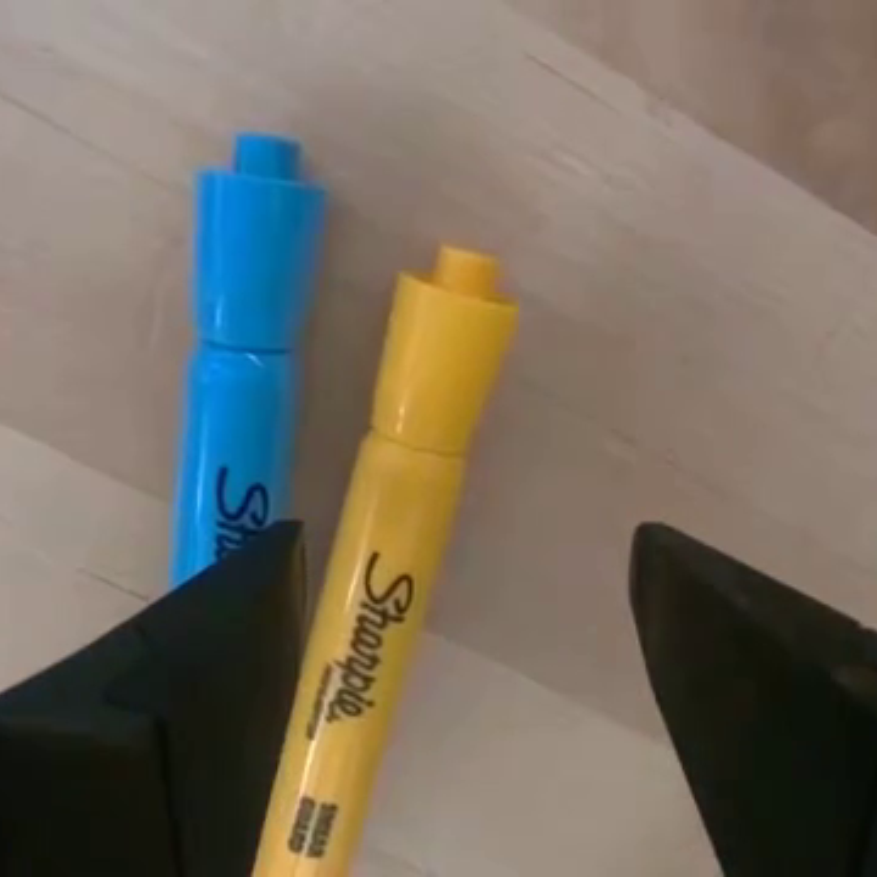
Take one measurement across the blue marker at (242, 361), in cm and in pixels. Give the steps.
Actual size ~ 1.5 cm
Edges: (190, 358), (295, 366)
Size in the image = sqrt((295 - 190)**2 + (366 - 358)**2) = 105 px
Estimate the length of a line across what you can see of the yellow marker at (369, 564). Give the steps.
Actual size ~ 1.7 cm
Edges: (330, 554), (436, 581)
Size in the image = sqrt((436 - 330)**2 + (581 - 554)**2) = 109 px
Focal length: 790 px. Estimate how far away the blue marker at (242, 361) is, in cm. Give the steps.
Depth = focal length * actual size / size in the image = 790 * 1.5 / 105 = 11.3 cm
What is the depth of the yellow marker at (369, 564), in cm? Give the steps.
Depth = focal length * actual size / size in the image = 790 * 1.7 / 109 = 12.3 cm
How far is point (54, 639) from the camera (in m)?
0.138
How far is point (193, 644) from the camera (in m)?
0.068
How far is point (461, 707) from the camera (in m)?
0.142
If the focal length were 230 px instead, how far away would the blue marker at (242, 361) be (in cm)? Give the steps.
Depth = focal length * actual size / size in the image = 230 * 1.5 / 105 = 3.3 cm
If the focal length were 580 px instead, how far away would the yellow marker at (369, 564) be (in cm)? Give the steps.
Depth = focal length * actual size / size in the image = 580 * 1.7 / 109 = 9.0 cm
